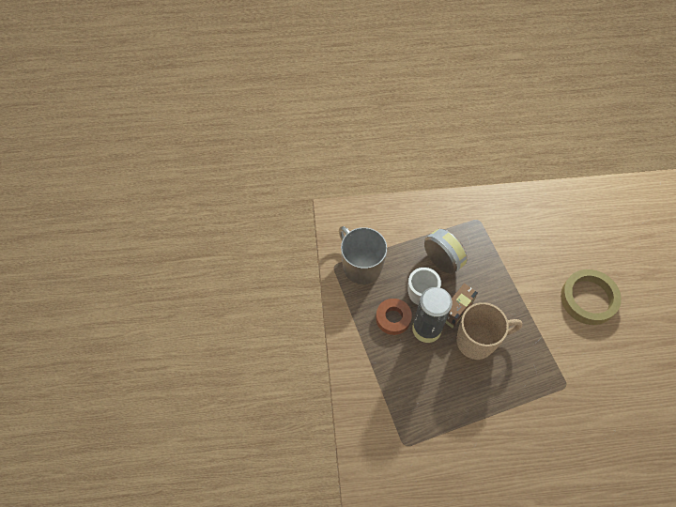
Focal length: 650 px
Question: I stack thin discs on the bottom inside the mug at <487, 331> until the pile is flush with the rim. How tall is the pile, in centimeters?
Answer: 8.3 cm

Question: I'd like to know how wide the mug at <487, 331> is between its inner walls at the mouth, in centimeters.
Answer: 7.3 cm

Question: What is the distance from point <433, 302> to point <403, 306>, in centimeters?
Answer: 12.8 cm

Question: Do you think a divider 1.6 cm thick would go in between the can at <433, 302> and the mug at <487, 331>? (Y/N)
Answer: Y

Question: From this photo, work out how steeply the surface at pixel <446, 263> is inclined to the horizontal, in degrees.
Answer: 90 degrees

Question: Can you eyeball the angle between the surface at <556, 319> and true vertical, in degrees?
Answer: 90 degrees

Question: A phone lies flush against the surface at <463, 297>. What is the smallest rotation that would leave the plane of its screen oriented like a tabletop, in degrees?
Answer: 0 degrees

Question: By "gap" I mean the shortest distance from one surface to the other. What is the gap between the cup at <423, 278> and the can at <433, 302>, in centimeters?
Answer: 1.6 cm

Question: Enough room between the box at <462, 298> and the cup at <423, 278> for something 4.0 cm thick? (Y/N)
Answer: N

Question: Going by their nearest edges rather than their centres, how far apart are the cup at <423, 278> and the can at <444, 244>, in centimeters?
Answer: 3.2 cm

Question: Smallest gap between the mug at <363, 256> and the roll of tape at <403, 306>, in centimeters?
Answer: 4.9 cm

